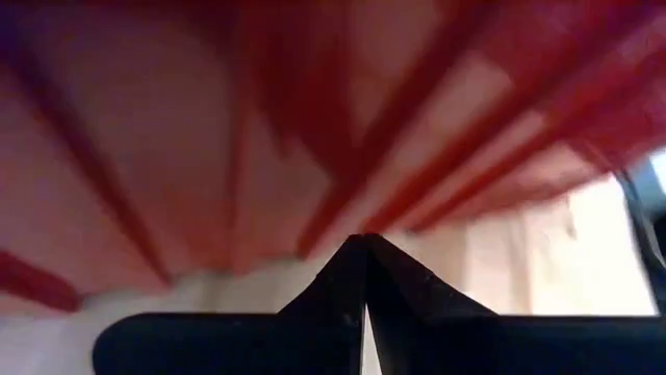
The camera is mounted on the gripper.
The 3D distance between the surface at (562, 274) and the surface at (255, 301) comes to 7.4in.
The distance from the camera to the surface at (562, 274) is 8.3in.
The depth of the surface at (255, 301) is 5.9in.
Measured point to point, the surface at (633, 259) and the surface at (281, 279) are 9.6in apart.
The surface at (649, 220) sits 9.5in from the camera.
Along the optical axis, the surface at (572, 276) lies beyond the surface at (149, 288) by 2.9in.
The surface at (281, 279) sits 6.2in from the camera.
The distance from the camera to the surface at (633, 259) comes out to 9.1in.
